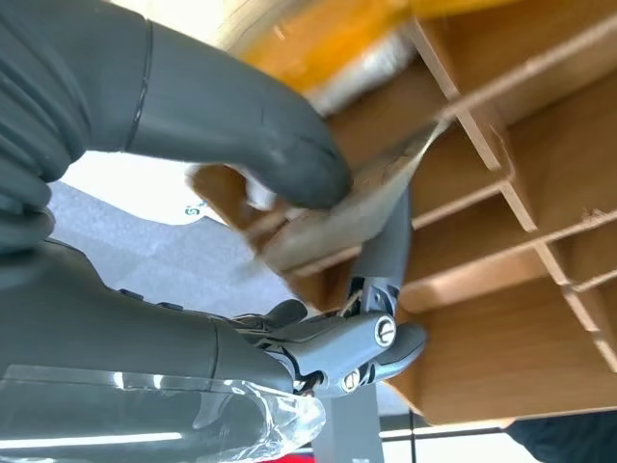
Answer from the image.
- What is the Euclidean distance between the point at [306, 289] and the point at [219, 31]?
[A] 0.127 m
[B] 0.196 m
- A
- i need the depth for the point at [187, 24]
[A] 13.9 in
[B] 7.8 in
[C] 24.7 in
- B
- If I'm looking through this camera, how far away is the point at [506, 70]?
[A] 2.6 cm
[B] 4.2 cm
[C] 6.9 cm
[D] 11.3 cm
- D
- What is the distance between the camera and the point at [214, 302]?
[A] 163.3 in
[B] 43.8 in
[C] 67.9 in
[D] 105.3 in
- D
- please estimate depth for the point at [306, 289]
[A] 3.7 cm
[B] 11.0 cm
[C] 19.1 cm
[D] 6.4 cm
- C
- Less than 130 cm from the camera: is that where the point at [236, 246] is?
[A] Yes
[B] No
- B
